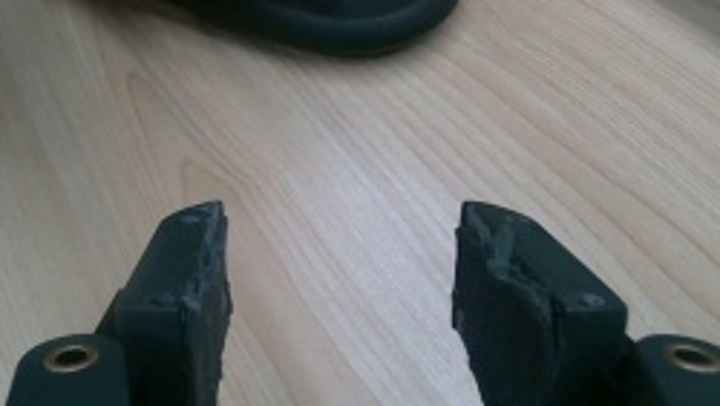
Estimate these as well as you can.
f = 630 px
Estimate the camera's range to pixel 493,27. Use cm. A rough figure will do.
Close to 28 cm.
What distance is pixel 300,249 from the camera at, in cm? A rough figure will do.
About 22 cm.
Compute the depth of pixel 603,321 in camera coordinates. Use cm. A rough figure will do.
Around 7 cm.
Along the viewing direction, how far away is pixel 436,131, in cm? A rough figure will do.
Estimated at 25 cm.
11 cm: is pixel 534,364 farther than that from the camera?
No
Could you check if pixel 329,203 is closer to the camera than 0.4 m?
Yes
